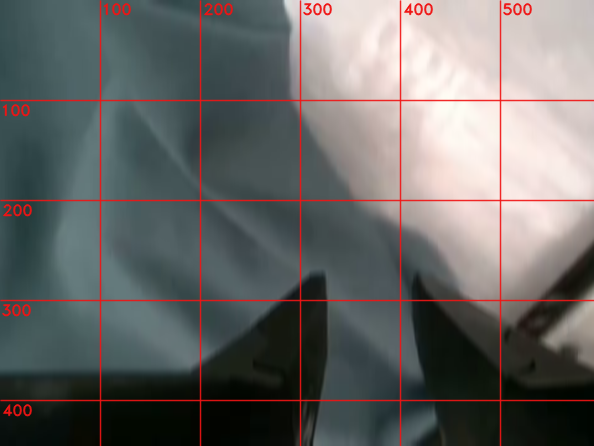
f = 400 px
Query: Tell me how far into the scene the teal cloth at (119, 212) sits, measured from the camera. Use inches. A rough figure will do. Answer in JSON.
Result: {"result_in": 7}
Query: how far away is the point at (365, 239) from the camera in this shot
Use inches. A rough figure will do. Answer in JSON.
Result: {"result_in": 7}
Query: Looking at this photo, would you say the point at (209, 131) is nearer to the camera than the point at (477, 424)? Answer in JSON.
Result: {"result": false}
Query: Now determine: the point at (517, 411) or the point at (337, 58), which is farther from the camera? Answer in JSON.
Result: {"result": "point at (337, 58)"}
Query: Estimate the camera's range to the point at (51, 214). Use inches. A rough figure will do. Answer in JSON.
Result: {"result_in": 7}
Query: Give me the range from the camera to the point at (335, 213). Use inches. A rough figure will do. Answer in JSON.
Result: {"result_in": 7}
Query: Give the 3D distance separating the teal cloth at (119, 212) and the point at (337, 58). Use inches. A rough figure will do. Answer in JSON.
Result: {"result_in": 4}
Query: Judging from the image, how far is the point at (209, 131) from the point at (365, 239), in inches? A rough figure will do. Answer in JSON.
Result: {"result_in": 3}
